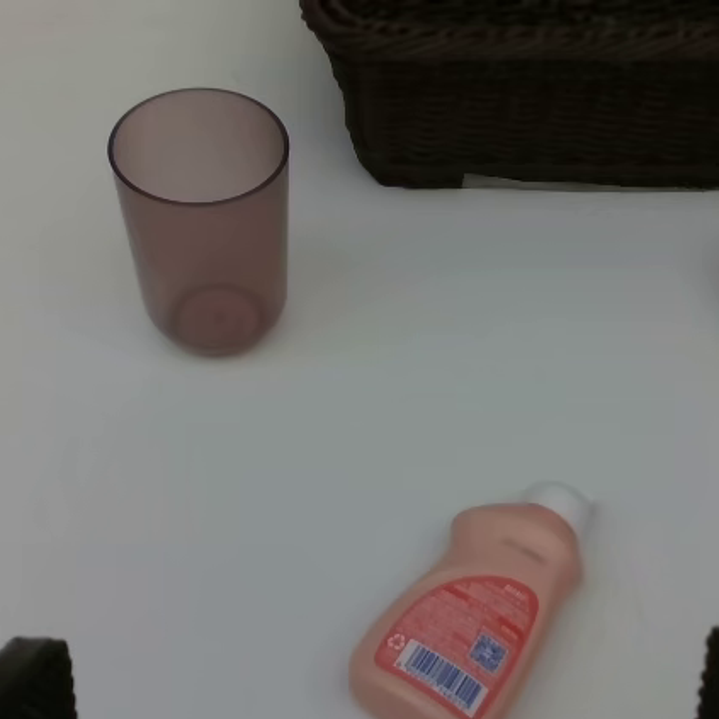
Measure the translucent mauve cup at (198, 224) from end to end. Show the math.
Physical size ≈ 11.1 cm
Edges: (198, 89), (198, 352)
Size in pixels = 352 − 89 = 263 px
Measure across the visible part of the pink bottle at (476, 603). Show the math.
Physical size ≈ 4.6 cm
Edges: (430, 571), (538, 648)
Size in pixels = √((538 − 430)² + (648 − 571)²) = 133 px
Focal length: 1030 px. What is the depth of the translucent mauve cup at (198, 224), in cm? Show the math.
Distance from the camera = focal length × physical size / size in pixels = 1030 × 11.1 / 263 = 43.5 cm
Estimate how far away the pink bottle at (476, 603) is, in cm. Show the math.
Distance from the camera = focal length × physical size / size in pixels = 1030 × 4.6 / 133 = 35.6 cm
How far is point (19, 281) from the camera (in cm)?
48.3
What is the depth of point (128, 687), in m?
0.376
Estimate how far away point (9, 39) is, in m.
0.581
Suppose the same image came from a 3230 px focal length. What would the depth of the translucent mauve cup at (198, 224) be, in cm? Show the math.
Distance from the camera = focal length × physical size / size in pixels = 3230 × 11.1 / 263 = 136.3 cm
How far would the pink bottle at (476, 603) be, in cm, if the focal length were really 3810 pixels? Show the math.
Distance from the camera = focal length × physical size / size in pixels = 3810 × 4.6 / 133 = 131.8 cm
